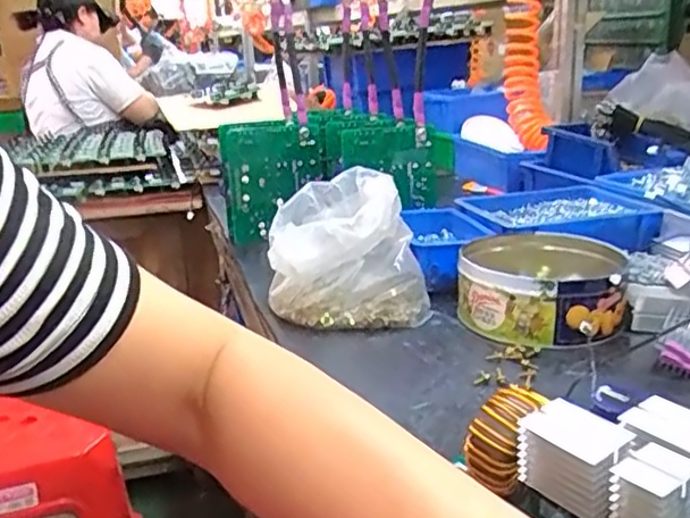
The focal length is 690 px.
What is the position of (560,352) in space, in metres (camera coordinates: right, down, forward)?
(0.179, 0.078, 0.570)

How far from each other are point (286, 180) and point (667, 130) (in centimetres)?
52.9

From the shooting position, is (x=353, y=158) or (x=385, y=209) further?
(x=353, y=158)

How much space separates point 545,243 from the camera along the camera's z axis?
699 mm

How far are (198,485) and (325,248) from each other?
1.14 metres

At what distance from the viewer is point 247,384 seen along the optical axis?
334 millimetres

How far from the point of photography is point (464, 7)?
1578 millimetres

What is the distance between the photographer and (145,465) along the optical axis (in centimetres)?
158.2

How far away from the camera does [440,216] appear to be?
2.781 ft

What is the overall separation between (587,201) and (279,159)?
39.6cm

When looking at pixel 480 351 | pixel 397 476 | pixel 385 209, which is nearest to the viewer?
pixel 397 476

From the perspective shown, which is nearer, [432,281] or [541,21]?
[432,281]

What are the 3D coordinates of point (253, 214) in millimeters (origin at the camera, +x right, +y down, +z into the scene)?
(-122, -60, 918)

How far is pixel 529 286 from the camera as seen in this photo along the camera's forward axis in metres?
0.57

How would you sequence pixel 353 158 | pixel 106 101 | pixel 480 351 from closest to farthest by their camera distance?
pixel 480 351 → pixel 353 158 → pixel 106 101

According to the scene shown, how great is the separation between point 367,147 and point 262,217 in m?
0.18

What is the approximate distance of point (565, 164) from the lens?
0.98m

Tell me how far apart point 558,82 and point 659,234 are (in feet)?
1.82

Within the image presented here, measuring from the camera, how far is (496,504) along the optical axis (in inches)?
10.72

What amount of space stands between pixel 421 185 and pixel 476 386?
1.359 ft

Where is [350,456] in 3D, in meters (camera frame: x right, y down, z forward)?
(0.002, 0.086, 0.298)

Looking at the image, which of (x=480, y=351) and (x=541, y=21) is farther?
(x=541, y=21)

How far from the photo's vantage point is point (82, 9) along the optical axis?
2.34 meters
